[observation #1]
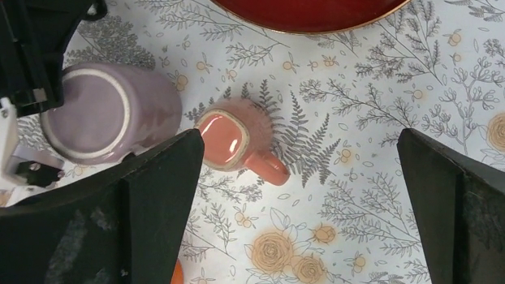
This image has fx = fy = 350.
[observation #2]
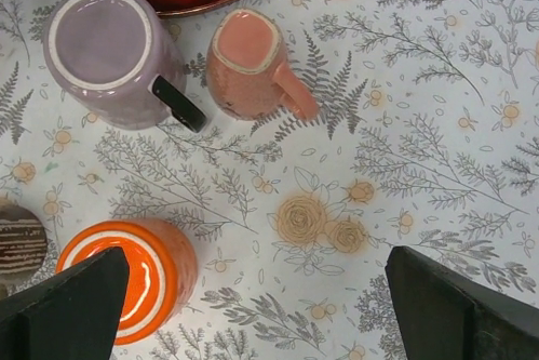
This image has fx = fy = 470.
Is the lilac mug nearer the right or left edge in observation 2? left
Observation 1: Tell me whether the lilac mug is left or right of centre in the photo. left
